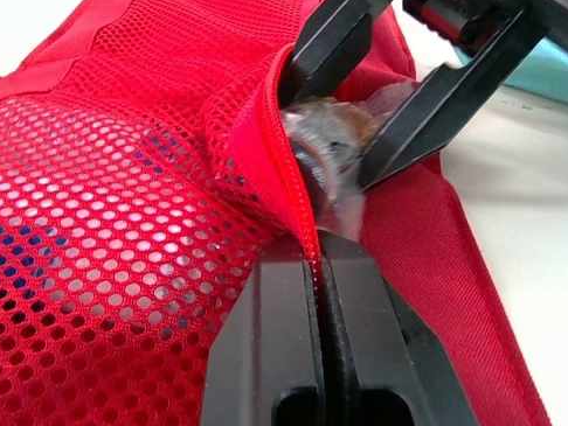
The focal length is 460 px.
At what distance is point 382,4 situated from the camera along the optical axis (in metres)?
0.15

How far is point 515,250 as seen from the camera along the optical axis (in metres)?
0.13

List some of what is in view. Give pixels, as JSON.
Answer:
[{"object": "mesh pocket", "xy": [99, 215]}]

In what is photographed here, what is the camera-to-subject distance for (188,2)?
0.753 feet

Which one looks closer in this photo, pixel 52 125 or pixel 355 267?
pixel 355 267

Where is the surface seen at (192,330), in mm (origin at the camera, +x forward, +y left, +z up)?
(94, 19, -24)

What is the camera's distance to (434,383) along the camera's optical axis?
0.193 ft

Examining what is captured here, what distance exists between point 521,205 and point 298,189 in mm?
91

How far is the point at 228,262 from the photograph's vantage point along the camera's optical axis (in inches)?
4.21

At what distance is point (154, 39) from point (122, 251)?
0.14 metres

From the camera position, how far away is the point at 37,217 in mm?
113

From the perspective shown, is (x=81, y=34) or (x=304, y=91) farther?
(x=81, y=34)

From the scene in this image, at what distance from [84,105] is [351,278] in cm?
12.7

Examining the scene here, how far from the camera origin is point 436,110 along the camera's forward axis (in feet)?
0.42

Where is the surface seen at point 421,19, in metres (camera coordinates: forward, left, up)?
(0.161, -0.048, 0.068)

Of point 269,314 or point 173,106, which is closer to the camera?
point 269,314

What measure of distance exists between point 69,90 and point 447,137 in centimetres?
13.6

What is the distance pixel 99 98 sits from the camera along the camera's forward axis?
0.17 m
